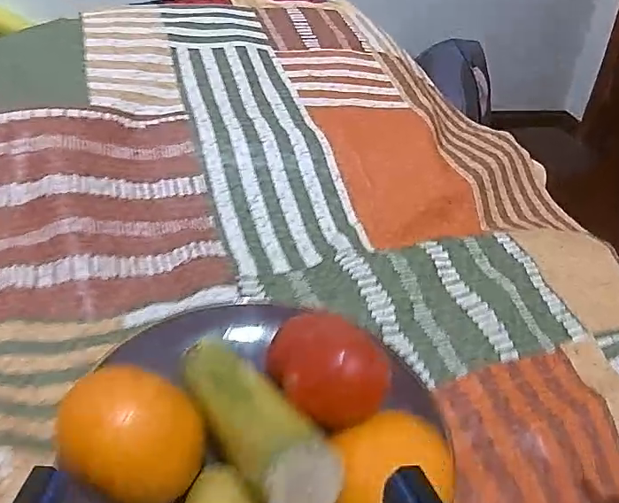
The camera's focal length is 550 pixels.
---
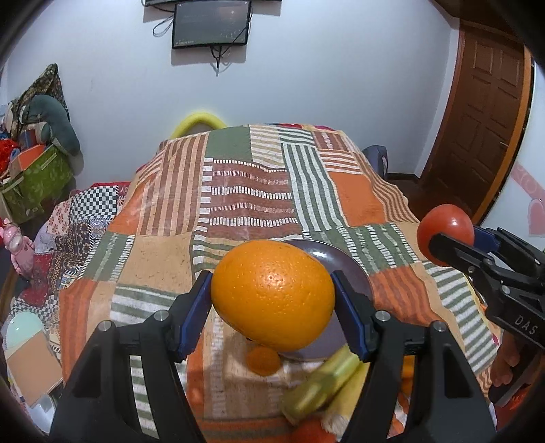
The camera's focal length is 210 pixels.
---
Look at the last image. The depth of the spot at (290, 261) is 9.3 cm.
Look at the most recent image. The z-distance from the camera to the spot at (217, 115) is 109.3 cm.
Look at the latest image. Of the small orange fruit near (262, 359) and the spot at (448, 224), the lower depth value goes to the spot at (448, 224).
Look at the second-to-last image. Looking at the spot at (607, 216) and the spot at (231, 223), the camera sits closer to the spot at (231, 223).
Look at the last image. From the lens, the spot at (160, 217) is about 35.9 cm away.
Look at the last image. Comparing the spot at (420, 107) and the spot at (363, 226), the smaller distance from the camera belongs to the spot at (363, 226).
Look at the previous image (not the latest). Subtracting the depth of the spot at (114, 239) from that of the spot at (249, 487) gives -15.3 cm.
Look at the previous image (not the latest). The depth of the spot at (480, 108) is 144.3 cm.
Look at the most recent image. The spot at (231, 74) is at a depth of 94.3 cm.
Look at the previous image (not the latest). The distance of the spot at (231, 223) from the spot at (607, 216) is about 177.5 cm.
